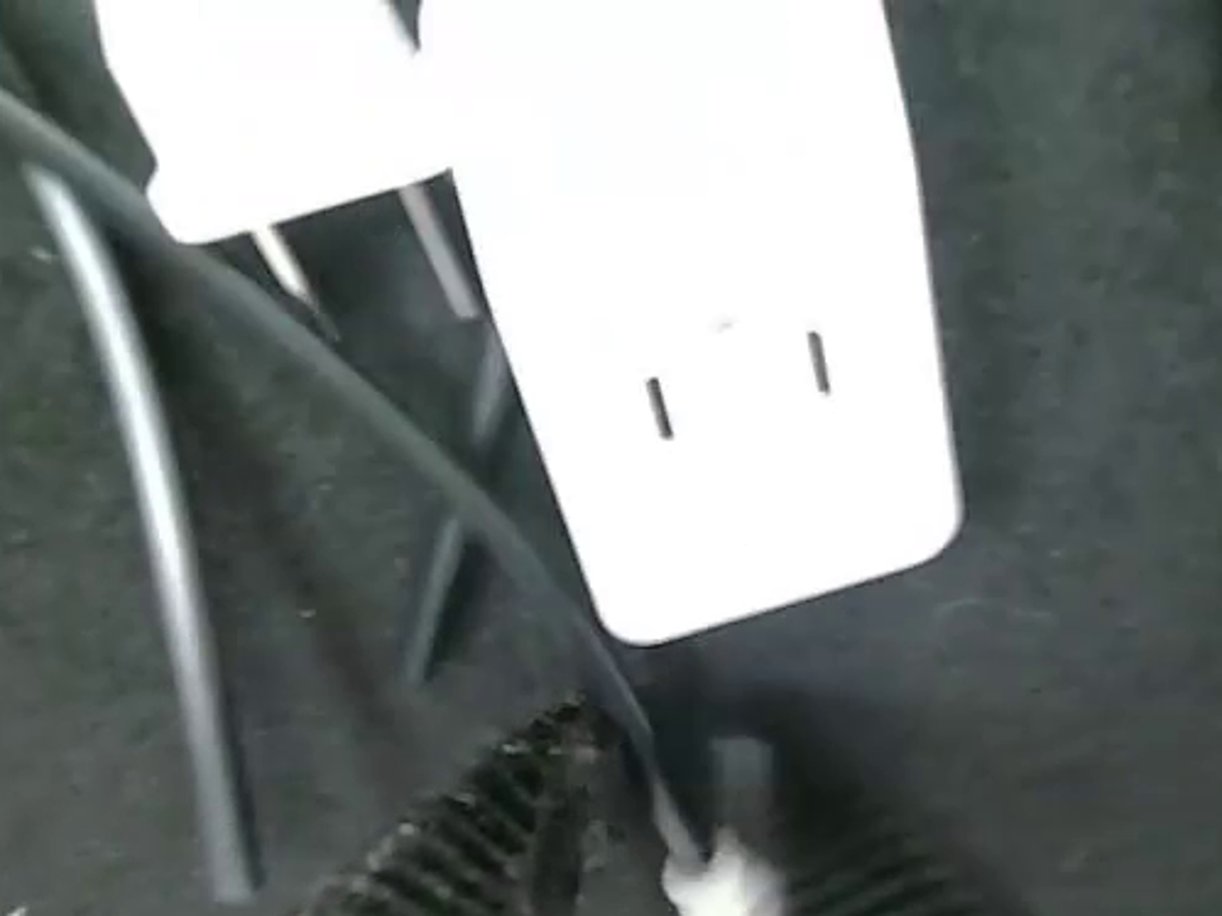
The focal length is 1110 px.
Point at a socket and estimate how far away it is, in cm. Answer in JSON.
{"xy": [708, 368], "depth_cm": 8.3}
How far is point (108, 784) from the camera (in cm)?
12.5
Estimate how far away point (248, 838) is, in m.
0.116
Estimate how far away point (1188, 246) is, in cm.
9.8
